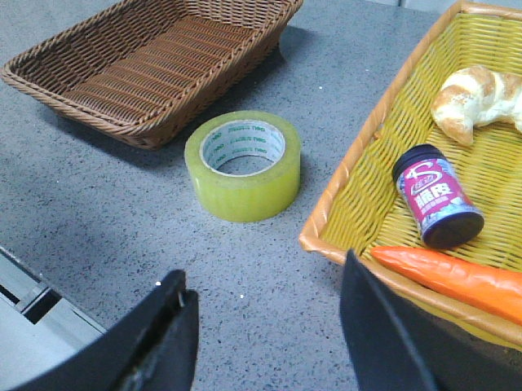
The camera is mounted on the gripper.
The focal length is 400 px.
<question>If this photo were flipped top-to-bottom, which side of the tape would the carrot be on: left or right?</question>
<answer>Right</answer>
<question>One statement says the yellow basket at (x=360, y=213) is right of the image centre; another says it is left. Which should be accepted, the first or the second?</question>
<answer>The first</answer>
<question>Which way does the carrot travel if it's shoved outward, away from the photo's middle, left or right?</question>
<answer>Right</answer>
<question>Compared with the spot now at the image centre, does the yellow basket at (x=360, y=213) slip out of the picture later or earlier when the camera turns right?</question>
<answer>Later</answer>
